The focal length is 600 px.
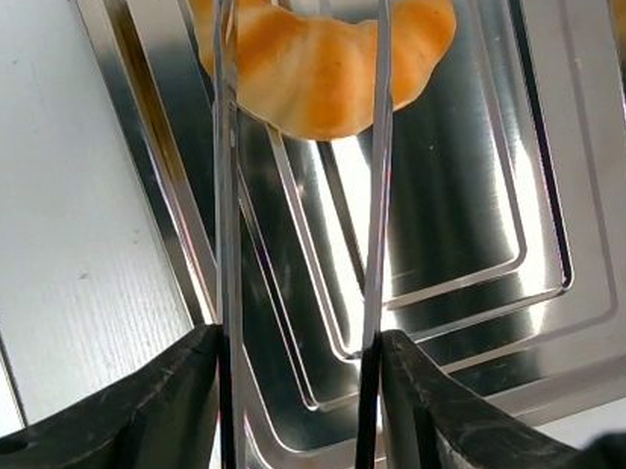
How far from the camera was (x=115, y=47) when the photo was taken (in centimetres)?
27.4

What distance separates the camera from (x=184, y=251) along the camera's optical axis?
29.1 centimetres

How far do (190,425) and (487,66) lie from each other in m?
0.24

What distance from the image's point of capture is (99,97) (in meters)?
0.28

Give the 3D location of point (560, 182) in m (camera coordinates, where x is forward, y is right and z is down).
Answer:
(0.304, 0.126, -0.026)

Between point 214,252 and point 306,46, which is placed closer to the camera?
point 306,46

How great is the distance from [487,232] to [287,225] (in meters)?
0.10

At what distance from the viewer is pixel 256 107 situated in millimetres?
255

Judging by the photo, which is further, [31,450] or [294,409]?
[294,409]

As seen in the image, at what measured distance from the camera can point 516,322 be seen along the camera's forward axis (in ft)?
1.03

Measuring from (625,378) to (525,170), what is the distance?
12.9cm

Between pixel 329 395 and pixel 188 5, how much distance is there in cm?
20.2

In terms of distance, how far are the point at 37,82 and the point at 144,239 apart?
0.280 ft

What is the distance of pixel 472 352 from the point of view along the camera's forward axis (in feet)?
1.03

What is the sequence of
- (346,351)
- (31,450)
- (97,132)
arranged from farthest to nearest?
1. (346,351)
2. (97,132)
3. (31,450)

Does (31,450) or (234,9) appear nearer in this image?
(31,450)

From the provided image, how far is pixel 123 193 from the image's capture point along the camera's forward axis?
0.29 metres

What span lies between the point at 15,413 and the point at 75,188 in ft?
0.41

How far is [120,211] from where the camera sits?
0.946ft

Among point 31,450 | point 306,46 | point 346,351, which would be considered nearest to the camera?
point 31,450

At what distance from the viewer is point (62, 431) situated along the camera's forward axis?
82 millimetres

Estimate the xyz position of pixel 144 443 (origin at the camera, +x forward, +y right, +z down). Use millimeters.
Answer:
(88, -26, 32)

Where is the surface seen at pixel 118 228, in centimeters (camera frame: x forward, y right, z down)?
(28.9, -9.4, -0.3)
